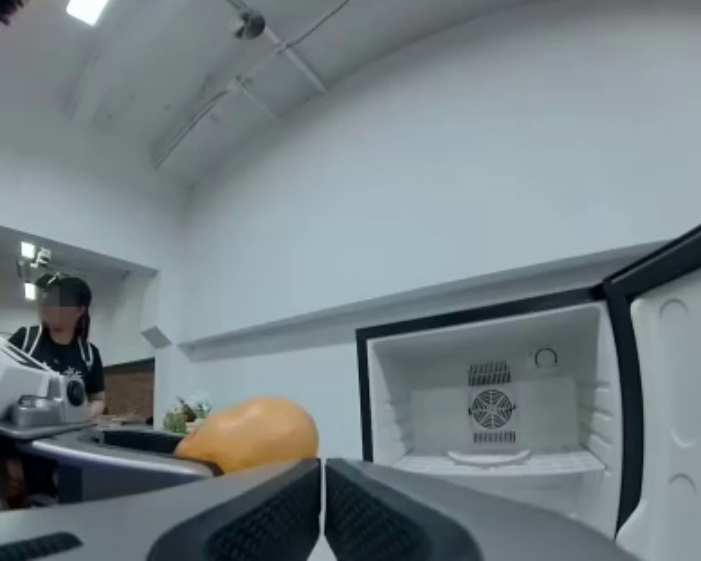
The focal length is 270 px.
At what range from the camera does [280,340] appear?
1.501 m

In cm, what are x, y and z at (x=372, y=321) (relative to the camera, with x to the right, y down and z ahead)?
(10.3, 19.1, 126.1)

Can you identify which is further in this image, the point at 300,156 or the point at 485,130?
the point at 300,156

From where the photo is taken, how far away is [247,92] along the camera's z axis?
1.761 m

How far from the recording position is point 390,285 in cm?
118.0

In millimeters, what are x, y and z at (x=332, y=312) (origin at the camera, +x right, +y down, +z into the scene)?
(-87, 158, 1333)

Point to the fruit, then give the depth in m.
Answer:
[247, 432], 0.115 m

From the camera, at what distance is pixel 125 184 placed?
1.903 m

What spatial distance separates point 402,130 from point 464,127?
312 mm

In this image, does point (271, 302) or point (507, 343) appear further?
point (271, 302)

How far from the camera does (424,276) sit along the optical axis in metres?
1.114

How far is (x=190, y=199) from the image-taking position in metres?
2.470

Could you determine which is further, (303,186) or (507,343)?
(303,186)

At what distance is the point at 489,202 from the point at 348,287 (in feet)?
2.292

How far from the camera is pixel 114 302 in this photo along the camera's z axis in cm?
294.2

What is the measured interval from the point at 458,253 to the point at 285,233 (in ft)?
3.178

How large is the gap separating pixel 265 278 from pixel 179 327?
1059 millimetres

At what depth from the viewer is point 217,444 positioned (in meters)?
0.107
